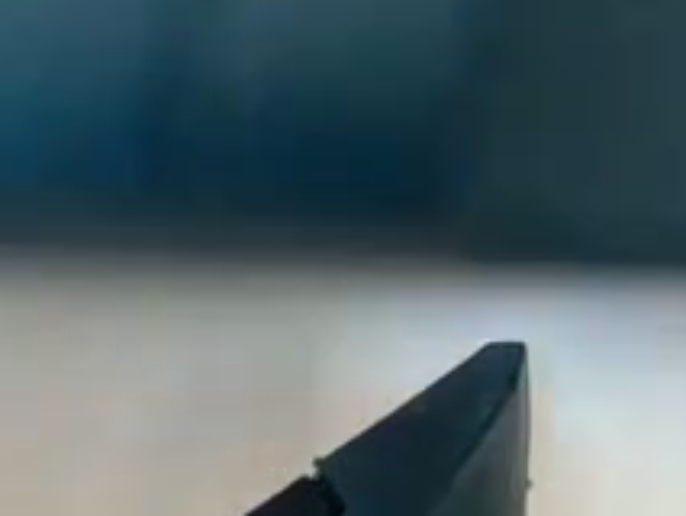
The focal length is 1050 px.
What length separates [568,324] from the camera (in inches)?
12.11

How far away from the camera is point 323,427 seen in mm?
295

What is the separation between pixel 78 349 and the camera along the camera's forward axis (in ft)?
0.95

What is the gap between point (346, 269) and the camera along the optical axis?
299 mm

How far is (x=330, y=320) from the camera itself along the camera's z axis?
298mm

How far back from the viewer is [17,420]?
0.29 metres

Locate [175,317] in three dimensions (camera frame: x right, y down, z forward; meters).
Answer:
(-0.041, 0.015, 0.293)

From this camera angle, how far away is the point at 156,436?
290mm

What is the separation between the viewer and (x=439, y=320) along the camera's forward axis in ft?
0.99

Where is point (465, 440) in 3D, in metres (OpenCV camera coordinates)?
(0.010, 0.014, 0.082)

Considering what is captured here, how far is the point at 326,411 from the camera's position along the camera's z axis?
29.6 cm

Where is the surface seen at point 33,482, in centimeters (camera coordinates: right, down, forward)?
(-7.3, 5.4, 28.6)
